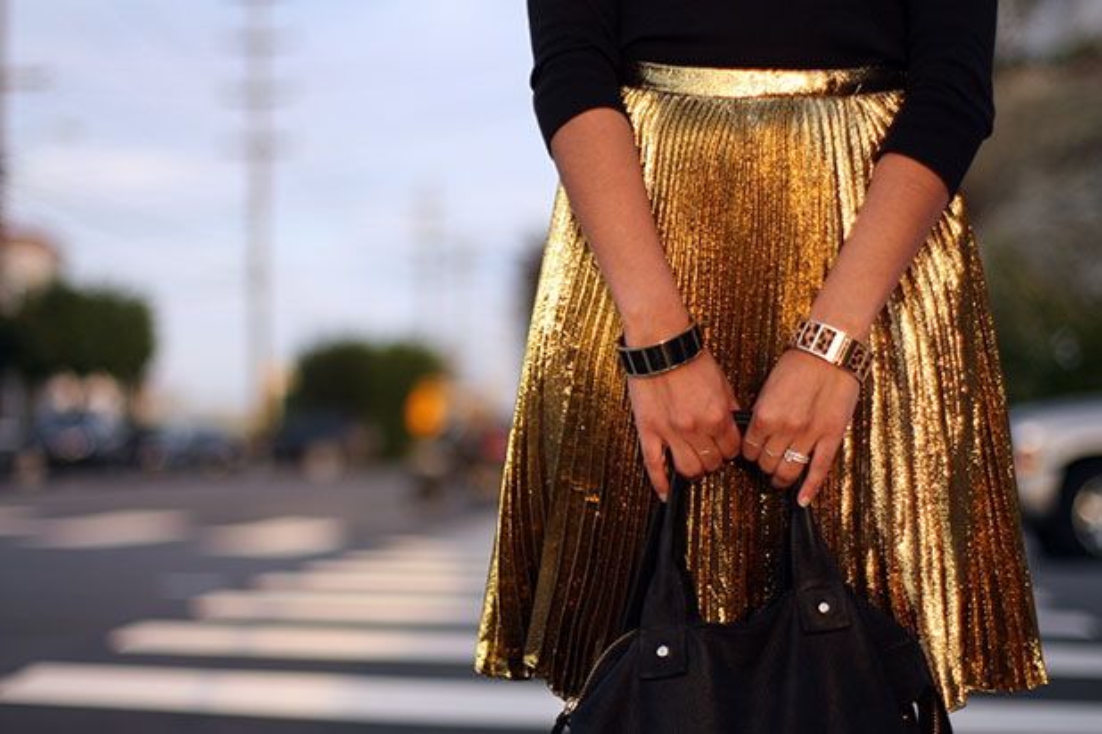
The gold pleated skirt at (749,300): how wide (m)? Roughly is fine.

0.5 meters.

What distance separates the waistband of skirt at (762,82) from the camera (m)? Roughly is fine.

1.6 meters.

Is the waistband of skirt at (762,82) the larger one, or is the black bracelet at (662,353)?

The waistband of skirt.

